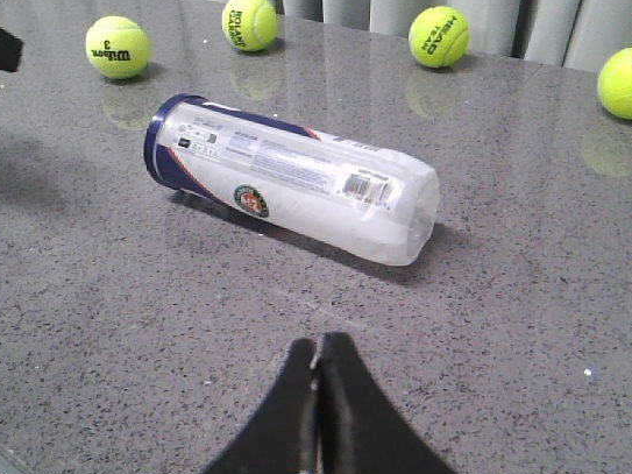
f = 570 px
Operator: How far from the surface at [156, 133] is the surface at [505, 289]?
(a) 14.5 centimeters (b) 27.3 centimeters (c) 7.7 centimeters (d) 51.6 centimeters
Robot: b
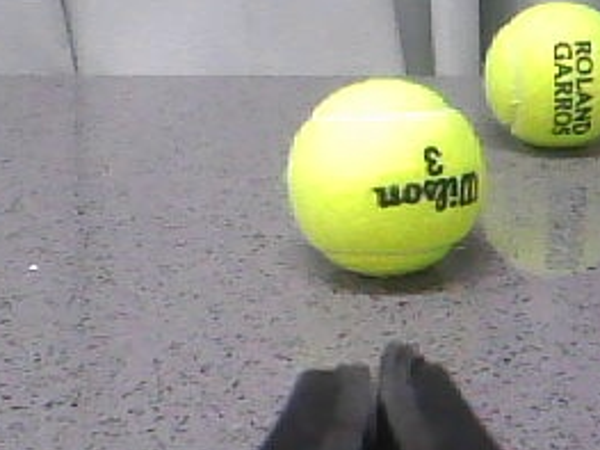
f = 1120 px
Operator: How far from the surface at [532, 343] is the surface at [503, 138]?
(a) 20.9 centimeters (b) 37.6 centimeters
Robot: a
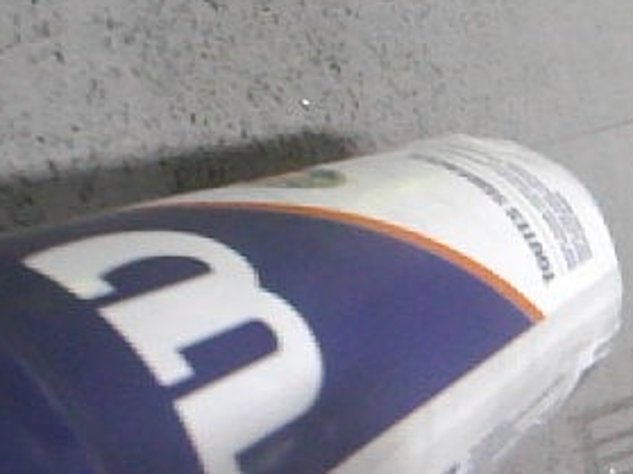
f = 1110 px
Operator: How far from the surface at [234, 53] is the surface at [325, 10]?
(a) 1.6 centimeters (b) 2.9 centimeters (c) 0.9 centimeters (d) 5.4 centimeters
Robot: d
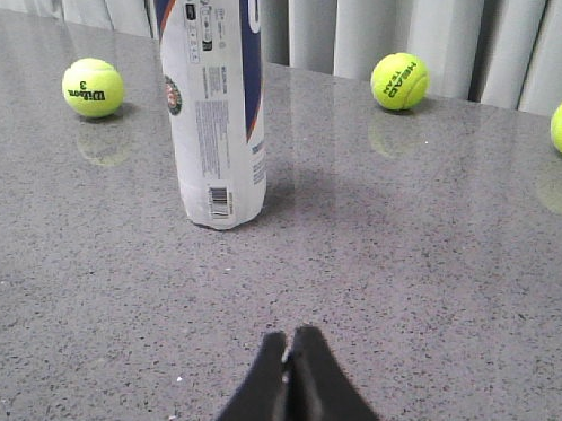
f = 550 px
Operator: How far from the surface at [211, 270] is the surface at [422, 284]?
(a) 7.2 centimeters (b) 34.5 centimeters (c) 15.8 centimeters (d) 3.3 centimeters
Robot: c
